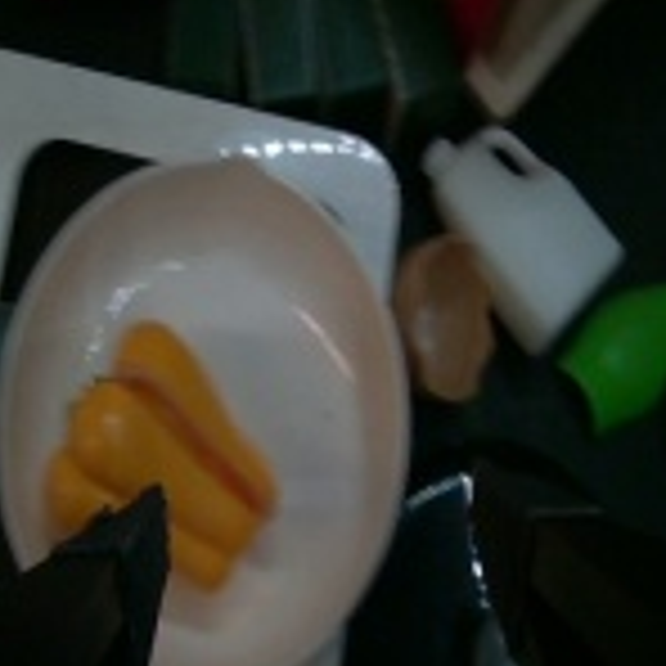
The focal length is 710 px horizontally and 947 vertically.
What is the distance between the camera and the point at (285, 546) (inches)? 8.7
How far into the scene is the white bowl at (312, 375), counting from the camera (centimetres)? 23.2
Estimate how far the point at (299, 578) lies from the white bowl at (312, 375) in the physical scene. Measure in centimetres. 4.9
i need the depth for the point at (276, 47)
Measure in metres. 0.252
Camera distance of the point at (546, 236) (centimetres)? 25.8
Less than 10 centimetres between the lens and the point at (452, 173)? Nope
